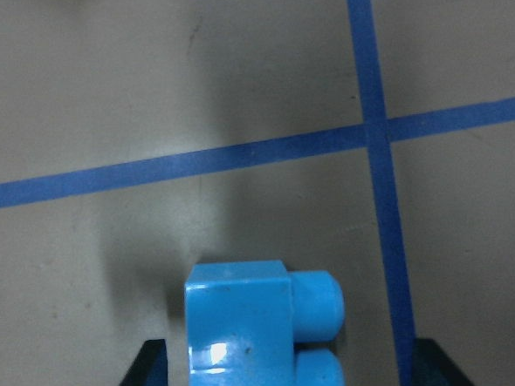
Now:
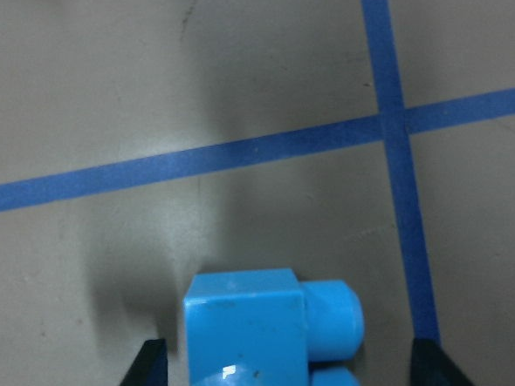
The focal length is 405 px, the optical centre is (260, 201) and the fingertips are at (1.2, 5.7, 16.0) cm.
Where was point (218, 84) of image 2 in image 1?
[220, 94]
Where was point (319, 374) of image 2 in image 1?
[303, 354]
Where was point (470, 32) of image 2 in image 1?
[446, 52]
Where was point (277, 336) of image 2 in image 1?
[267, 318]
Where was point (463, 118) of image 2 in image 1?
[439, 128]
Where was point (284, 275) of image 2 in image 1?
[274, 266]
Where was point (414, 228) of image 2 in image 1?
[392, 226]
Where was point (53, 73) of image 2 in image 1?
[72, 82]
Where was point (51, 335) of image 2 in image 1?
[62, 317]
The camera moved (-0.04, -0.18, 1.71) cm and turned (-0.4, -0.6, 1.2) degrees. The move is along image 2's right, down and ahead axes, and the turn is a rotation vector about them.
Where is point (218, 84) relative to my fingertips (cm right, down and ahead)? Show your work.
Match in image 1: (220, 94)
Lens distortion: small
With the camera's turn undone = (220, 94) rotated by (0.4, 0.6, -1.2) degrees = (222, 92)
Shift in y = 92 - 84 = 8 px, too small to triangulate
Estimated depth ≈ 15.2 cm
Right of the camera = (x - centre x) · depth / focal length = (218 - 260) · 15.2 / 405 = -1.6 cm
Down from the camera = (y - centre y) · depth / focal length = (84 - 201) · 15.2 / 405 = -4.4 cm
From the fingertips = (right, down, depth) - fingertips = (-1.6, -4.4, 15.2) - (1.2, 5.7, 16.0) = (-2.8, -10.1, -0.8) cm
Is that point where the fingertips would close? no
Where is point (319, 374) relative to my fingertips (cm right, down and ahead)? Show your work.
Match in image 1: (303, 354)
Lens distortion: small
With the camera's turn undone = (303, 354) rotated by (0.4, 0.6, -1.2) degrees = (310, 350)
Shift in y = 350 - 374 = -24 px
Pixels from centre = 350 - 201 = 149 px
Depth = (focal length · move down - pixels from centre · move ahead) / shift = (405 · (-0.18) - 149 · 1.71) / (-24) = (-72.9 - 254.79) / (-24) = -327.69 / (-24) = 13.7 cm
Right of the camera = (x - centre x) · depth / focal length = (319 - 260) · 13.7 / 405 = 2.0 cm
Down from the camera = (y - centre y) · depth / focal length = (374 - 201) · 13.7 / 405 = 5.9 cm
From the fingertips = (right, down, depth) - fingertips = (2.0, 5.9, 13.7) - (1.2, 5.7, 16.0) = (0.8, 0.2, -2.3) cm
Is that point where the fingertips would close? yes
